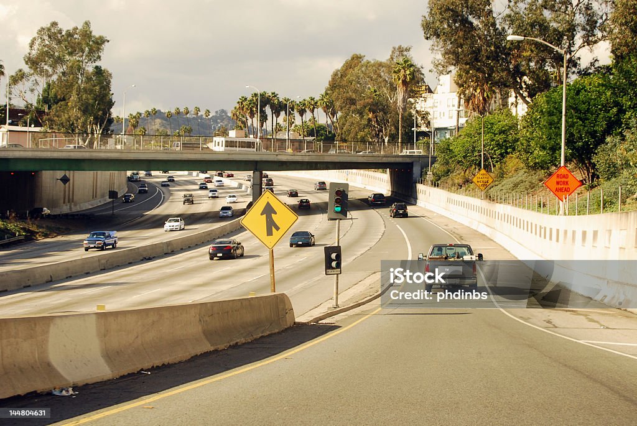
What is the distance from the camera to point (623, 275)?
22203 millimetres

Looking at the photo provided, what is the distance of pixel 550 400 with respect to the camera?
9039 mm

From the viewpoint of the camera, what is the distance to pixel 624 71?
1924 inches

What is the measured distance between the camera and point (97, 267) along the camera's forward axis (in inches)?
1912

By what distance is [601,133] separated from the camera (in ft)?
167

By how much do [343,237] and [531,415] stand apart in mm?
56774

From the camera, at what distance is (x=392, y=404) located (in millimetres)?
8742

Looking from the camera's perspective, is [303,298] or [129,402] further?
[303,298]

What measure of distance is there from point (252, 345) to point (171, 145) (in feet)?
218

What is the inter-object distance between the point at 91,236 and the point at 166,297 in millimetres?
29189

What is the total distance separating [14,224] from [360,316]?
61.5 meters

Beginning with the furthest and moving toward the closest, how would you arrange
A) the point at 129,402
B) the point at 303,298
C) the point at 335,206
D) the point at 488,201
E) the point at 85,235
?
the point at 85,235 > the point at 488,201 > the point at 303,298 > the point at 335,206 > the point at 129,402

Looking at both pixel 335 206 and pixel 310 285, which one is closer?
pixel 335 206

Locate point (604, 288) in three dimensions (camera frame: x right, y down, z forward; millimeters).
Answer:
(9923, 2607, 24000)

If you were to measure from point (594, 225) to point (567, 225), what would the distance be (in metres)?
4.59

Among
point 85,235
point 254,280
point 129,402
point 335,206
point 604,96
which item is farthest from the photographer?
point 85,235

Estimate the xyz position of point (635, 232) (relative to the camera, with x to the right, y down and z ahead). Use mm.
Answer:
(9785, 615, 21391)

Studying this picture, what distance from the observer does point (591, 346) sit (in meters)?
14.5

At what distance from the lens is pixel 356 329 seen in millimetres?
17438

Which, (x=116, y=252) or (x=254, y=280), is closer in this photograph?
(x=254, y=280)

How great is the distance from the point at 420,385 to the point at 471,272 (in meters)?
15.8

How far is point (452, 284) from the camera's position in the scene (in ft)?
83.0

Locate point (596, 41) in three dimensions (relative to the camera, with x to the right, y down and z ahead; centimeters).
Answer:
(2708, -1668, 6756)
